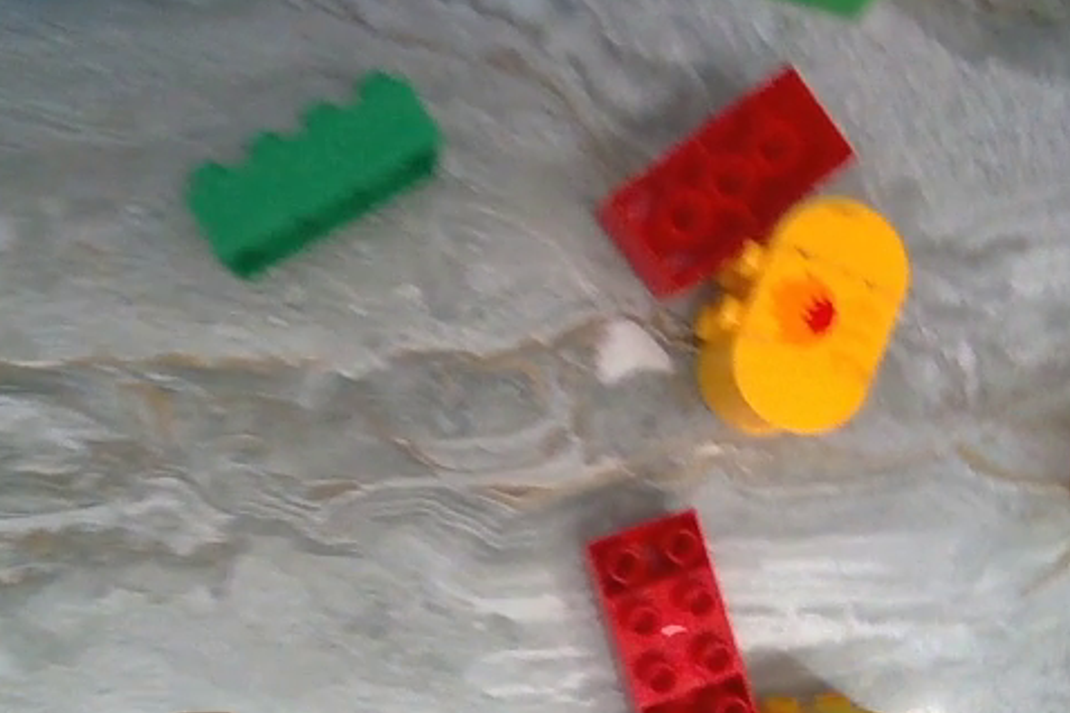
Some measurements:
Seen from the camera, does reaching the red oblong plastic brick @ 718,191 from its left put the hand between the stray green brick @ 303,182 and the red oblong plastic brick @ 718,191?

yes

Which way should the wrist shift in the image, right or left, to go from hovering above the stray green brick @ 303,182 to hovering above the red oblong plastic brick @ 718,191?

right

